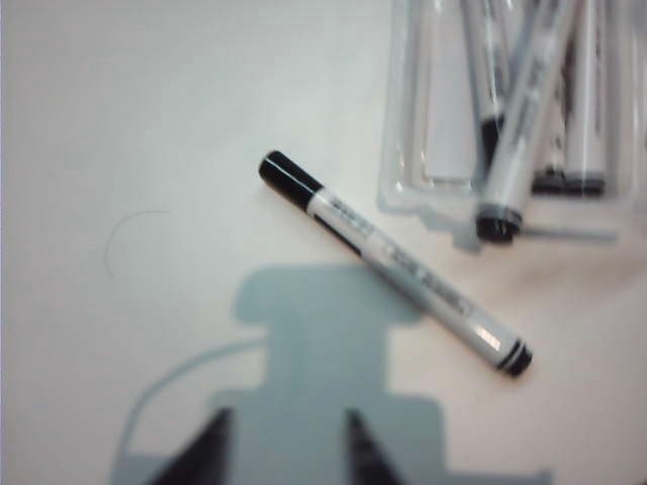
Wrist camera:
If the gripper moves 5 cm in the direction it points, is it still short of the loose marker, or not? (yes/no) Yes
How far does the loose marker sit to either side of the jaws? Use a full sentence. In the left-right direction, the loose marker is displaced from the claw by 3.5 cm to the right.
